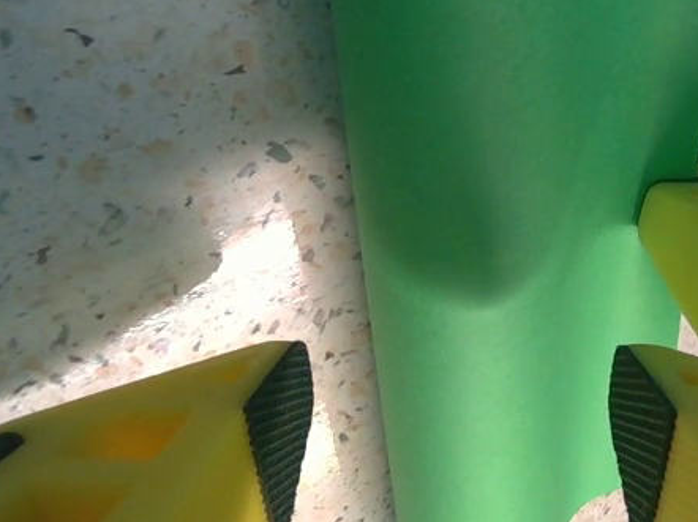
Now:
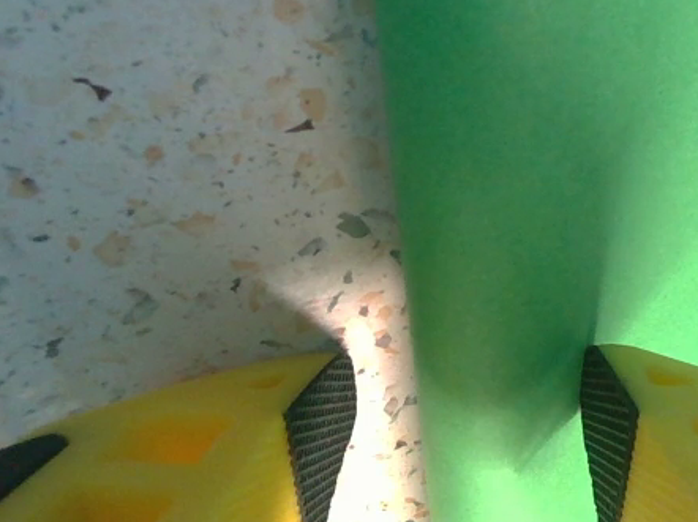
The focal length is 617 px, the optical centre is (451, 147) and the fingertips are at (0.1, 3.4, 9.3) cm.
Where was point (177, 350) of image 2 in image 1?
[143, 260]
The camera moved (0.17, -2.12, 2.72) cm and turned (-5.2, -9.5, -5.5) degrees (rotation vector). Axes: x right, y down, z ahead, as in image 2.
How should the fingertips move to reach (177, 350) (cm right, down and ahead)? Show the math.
In image 1: (143, 260)
Lens distortion: small
Corrected for the turn = (143, 260) rotated by (5.2, 9.5, 5.5) degrees = (258, 174)
Parallax in y = 174 − 350 = -176 px
Pixels from centre = 174 − 147 = 27 px
Depth = (focal length × move down − pixels from centre × move ahead) ÷ parallax = (617 × (-2.12) − 27 × 2.72) ÷ (-176) = (-1308.04 − 73.44) ÷ (-176) = -1381.48 ÷ (-176) = 7.8 cm
Right of the camera = (x − centre x) × depth ÷ focal length = (177 − 451) × 7.8 ÷ 617 = -3.5 cm
Down from the camera = (y − centre y) × depth ÷ focal length = (350 − 147) × 7.8 ÷ 617 = 2.6 cm
From the fingertips = (right, down, depth) − fingertips = (-3.5, 2.6, 7.8) − (0.1, 3.4, 9.3) = (-3.6, -0.8, -1.5) cm
Would the fingertips close on that exact spot? maybe
